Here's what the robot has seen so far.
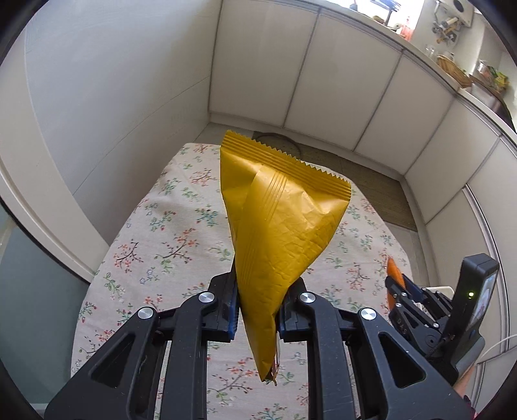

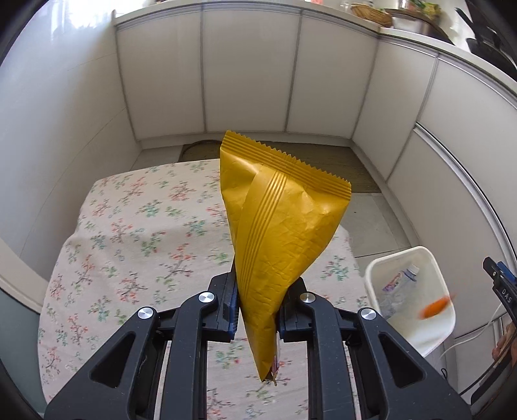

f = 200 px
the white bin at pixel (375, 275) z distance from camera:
0.334 m
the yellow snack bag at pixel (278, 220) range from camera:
0.075 m
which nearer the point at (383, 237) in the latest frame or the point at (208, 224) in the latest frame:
the point at (208, 224) in the latest frame
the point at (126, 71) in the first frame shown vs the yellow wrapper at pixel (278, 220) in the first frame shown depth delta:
0.214 m
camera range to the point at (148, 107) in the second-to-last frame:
0.439 m
